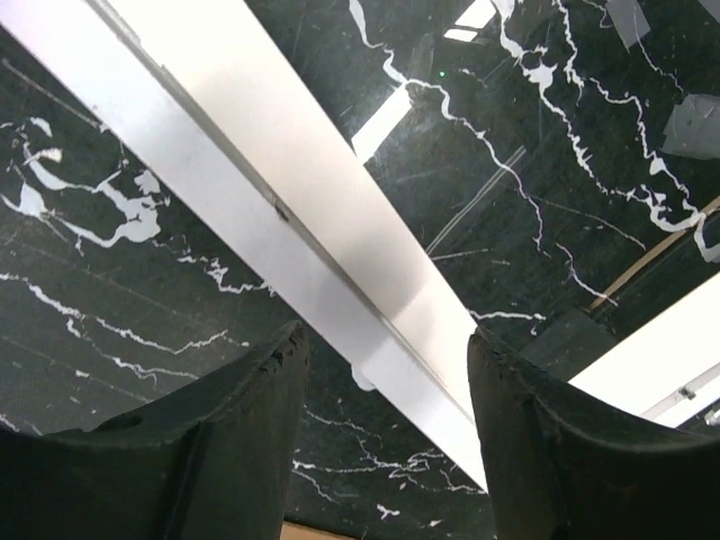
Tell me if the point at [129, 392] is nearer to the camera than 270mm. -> Yes.
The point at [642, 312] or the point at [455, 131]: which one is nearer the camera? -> point at [455, 131]
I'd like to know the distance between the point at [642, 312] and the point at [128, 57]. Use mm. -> 235
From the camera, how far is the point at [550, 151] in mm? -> 180
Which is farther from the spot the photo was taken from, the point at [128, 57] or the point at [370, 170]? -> point at [370, 170]
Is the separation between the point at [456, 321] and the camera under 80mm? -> No.
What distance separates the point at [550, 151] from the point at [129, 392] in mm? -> 186
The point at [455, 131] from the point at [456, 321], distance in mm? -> 71
